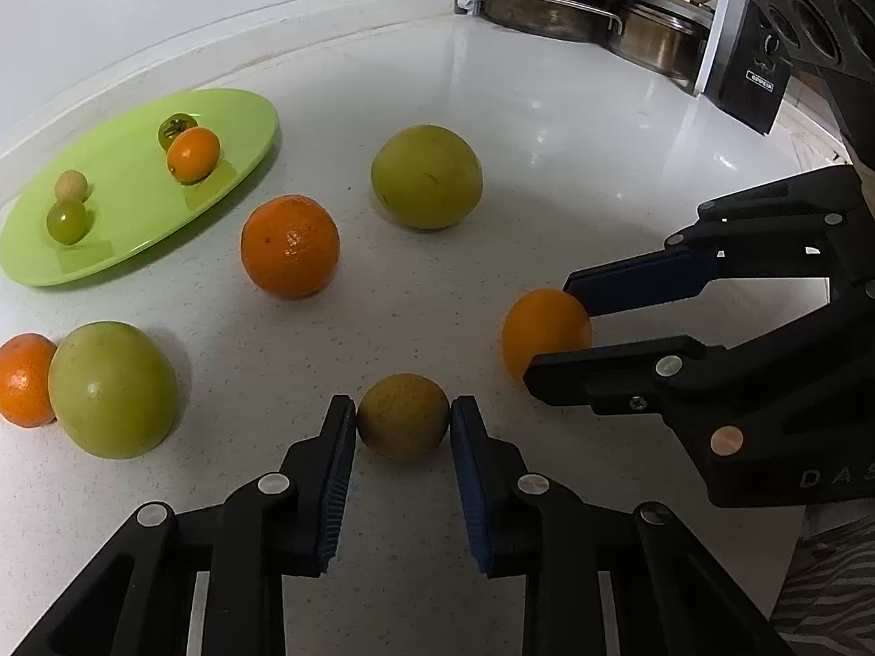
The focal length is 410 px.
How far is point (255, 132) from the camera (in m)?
0.23
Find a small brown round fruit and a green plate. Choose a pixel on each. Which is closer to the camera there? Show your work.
Small brown round fruit: pixel (401, 420), depth ≈ 11.2 cm
Green plate: pixel (138, 203), depth ≈ 21.2 cm
Depths: 11.2 < 21.2
Closer: small brown round fruit
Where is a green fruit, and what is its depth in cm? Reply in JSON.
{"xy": [111, 384], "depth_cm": 10.2}
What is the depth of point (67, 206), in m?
0.18
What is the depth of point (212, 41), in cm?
33.1
